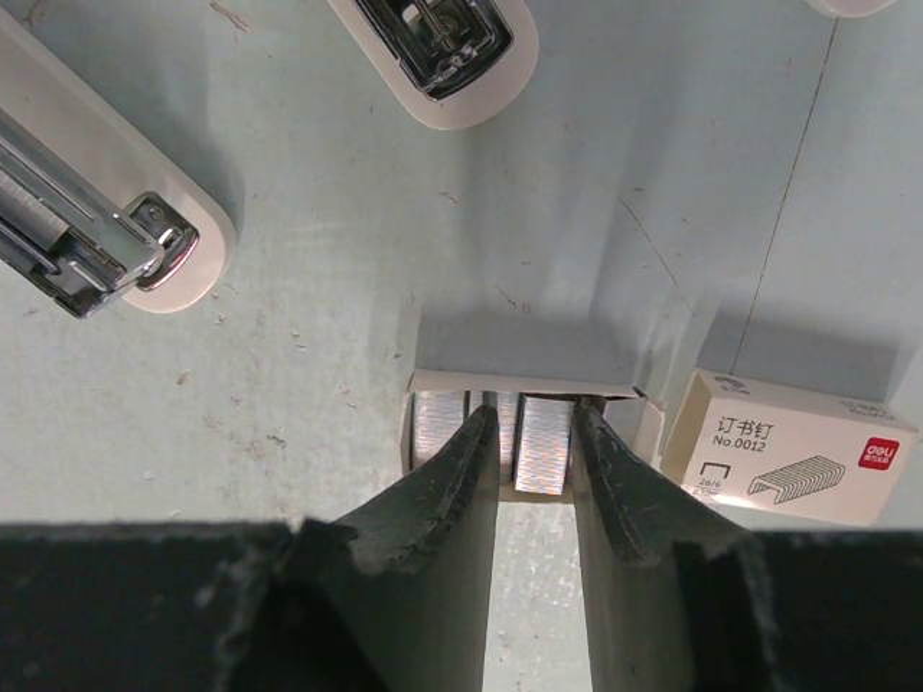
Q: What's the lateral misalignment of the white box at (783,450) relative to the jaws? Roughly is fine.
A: Right 0.06 m.
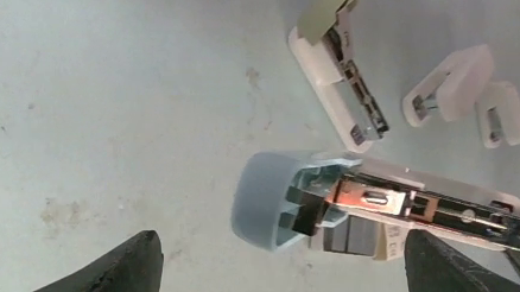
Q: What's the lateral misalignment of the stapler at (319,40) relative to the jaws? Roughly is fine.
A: Right 0.02 m.
